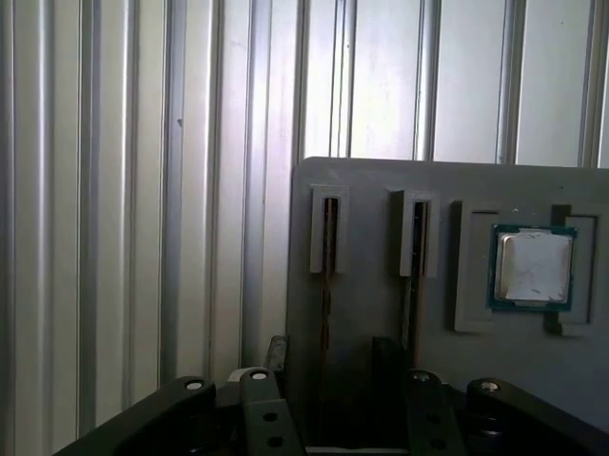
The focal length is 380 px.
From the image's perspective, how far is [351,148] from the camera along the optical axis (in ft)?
0.577

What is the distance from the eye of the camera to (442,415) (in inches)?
3.40

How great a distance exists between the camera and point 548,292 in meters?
0.161

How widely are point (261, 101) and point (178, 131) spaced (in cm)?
4.2

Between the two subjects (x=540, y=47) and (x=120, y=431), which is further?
(x=540, y=47)

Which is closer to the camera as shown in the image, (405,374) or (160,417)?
(160,417)

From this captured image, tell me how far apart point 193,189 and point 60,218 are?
0.219 feet

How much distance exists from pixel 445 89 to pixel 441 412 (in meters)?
0.144

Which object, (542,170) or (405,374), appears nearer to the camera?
(405,374)

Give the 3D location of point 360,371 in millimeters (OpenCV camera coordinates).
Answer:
(26, 65, 175)

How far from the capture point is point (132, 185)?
0.586 feet

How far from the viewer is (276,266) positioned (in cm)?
17.9

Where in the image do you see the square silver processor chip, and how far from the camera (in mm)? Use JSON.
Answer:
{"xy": [533, 268], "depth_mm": 160}

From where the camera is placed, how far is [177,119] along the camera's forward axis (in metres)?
0.177

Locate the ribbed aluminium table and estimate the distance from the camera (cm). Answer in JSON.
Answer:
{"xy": [114, 190], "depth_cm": 17.9}

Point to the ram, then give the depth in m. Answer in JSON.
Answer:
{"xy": [326, 304], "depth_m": 0.170}

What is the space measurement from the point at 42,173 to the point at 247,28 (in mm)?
120

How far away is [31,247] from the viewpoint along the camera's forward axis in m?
0.181

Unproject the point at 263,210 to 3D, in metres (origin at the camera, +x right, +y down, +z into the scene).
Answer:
(-0.020, -0.010, 0.178)

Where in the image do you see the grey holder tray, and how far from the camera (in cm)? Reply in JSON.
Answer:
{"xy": [372, 190], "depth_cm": 17.0}

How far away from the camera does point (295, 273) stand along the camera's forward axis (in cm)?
17.5
